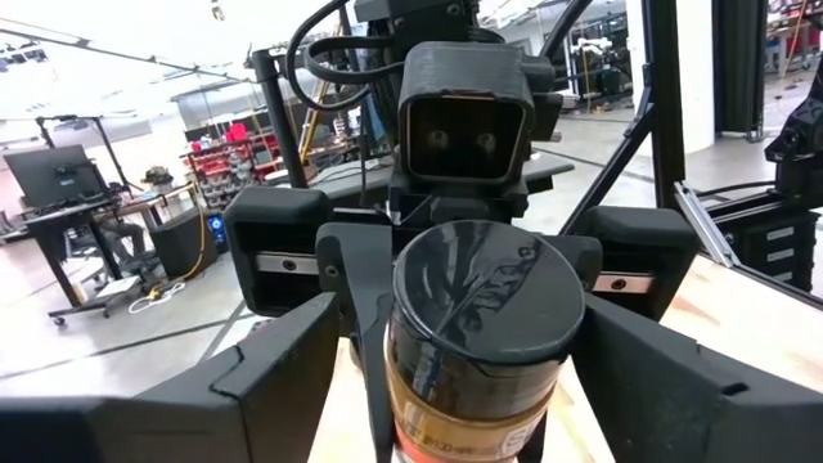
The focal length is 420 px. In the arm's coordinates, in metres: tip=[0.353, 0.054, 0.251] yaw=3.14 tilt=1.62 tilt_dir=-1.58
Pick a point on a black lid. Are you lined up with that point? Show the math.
Black lid: at (482, 302)
Spot straight below the gripper: (453, 308)
Error right in the picture ≈ 0.007 m
Error up in the picture ≈ -0.018 m
Picture right, in the arm's axes = (cos(yaw), sin(yaw)) = (cos(3.14), sin(3.14)) = (-1.000, 0.002)
Picture up, in the arm's axes = (-sin(yaw), cos(yaw)) = (-0.002, -1.000)
Move = error right × picture right + error up × picture up = 0.007 × (-1.000, 0.002) + (-0.018) × (-0.002, -1.000) = (-0.007, 0.018) m
New position = tip + move = (0.353, 0.054) + (-0.007, 0.018) = (0.346, 0.072) m
Distance to move = √((-0.007)² + 0.018²) = 0.019 m
Lined up (within 0.02 m)? 0.019 < 0.02, so yes
